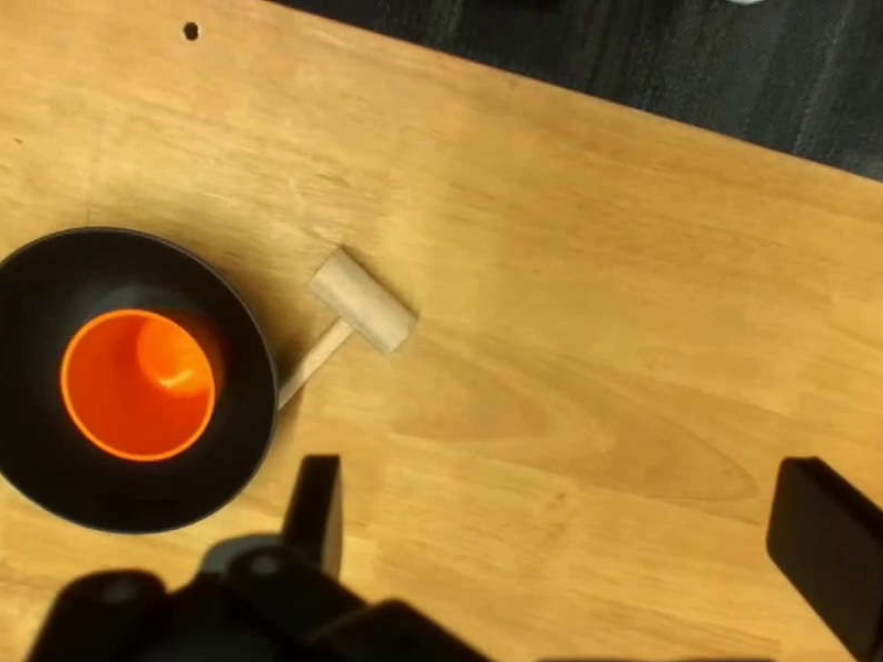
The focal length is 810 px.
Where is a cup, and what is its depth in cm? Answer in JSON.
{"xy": [139, 387], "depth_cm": 48.4}
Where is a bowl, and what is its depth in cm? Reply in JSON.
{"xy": [18, 418], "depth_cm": 48.2}
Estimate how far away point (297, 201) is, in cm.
46.6
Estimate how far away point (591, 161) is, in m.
0.455
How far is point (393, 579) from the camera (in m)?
0.539
